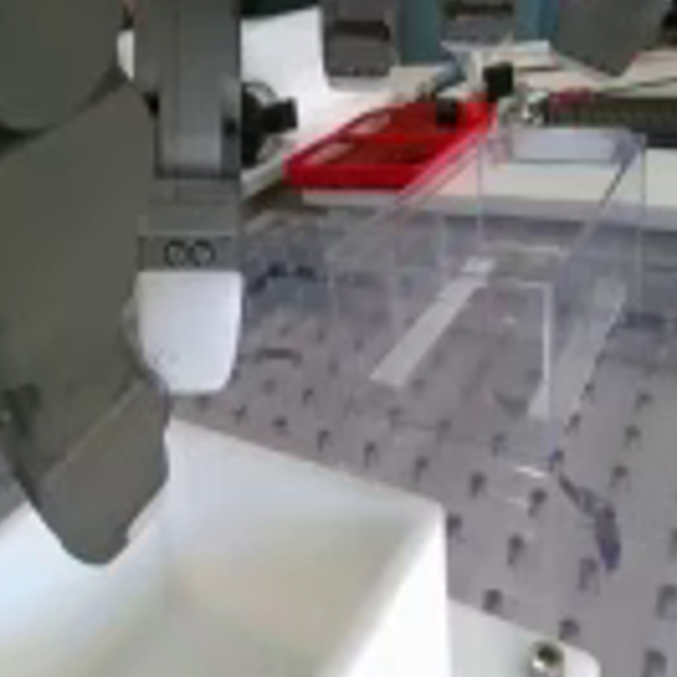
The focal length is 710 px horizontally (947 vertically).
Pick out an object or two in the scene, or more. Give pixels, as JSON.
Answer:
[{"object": "red tray", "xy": [382, 151]}, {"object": "clear plastic box", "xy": [602, 248]}]

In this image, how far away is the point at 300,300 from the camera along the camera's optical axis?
47.3 cm

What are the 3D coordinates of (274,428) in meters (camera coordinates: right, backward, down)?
(-0.032, -0.353, 0.033)

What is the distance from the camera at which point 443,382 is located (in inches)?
13.42

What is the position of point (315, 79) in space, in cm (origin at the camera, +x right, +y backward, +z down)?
(-4.3, -126.7, -35.7)

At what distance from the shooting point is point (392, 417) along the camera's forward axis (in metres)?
0.34

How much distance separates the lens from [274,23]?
1181 mm

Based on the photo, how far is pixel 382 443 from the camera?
0.33 m

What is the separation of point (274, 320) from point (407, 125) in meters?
0.64

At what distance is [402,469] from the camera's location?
1.012ft

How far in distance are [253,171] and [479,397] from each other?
2.432ft

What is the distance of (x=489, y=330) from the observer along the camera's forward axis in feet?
1.07

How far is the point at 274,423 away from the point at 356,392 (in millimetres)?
44

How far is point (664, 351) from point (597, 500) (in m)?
0.11

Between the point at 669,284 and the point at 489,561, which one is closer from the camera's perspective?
the point at 489,561

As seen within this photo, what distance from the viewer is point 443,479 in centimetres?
29.9

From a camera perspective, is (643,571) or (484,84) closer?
(643,571)

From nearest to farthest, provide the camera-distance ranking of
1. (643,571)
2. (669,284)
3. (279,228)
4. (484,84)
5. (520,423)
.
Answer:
(643,571), (520,423), (669,284), (279,228), (484,84)
